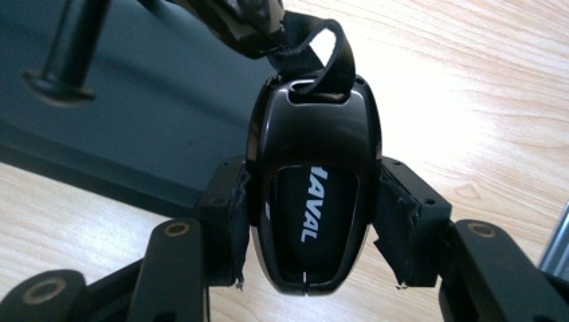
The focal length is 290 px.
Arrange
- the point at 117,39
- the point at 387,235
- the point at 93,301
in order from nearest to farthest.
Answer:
the point at 93,301
the point at 387,235
the point at 117,39

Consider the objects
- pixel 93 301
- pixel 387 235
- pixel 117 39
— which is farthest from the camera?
pixel 117 39

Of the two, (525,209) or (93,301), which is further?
(525,209)

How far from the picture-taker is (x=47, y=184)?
0.230m

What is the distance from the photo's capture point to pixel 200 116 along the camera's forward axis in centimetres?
22.4

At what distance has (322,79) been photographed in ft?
0.269

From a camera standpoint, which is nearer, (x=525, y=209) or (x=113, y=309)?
(x=113, y=309)

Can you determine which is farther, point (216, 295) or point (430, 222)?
point (216, 295)

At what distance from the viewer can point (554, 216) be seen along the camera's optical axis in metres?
0.230

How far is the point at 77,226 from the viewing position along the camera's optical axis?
23.3cm

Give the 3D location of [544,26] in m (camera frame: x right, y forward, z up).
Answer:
(0.194, 0.217, 0.100)

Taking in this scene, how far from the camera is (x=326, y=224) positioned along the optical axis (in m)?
0.094

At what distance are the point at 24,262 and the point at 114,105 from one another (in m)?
0.150

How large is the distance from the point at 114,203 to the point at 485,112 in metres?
0.298

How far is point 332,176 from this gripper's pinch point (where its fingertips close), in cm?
2.4

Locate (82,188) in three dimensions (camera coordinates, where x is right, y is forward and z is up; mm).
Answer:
(-160, 230, -22)

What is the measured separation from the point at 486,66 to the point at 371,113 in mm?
194

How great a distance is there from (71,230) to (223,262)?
22.4 centimetres

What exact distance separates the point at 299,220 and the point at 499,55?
0.736 feet

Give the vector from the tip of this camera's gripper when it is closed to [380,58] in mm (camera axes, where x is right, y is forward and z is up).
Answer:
(64, 107, 84)

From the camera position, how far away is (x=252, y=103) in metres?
0.222

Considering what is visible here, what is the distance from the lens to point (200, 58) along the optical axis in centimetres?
21.9

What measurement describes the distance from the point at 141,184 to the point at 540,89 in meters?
0.316

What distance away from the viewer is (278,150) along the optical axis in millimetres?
87

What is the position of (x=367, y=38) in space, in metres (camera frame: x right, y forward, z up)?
(0.062, 0.218, 0.092)

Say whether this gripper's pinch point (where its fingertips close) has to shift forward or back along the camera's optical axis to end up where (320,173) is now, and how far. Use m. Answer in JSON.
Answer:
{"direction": "back", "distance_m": 0.024}

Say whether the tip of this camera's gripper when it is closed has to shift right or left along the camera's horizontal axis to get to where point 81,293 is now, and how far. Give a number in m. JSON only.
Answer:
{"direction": "left", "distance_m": 0.046}
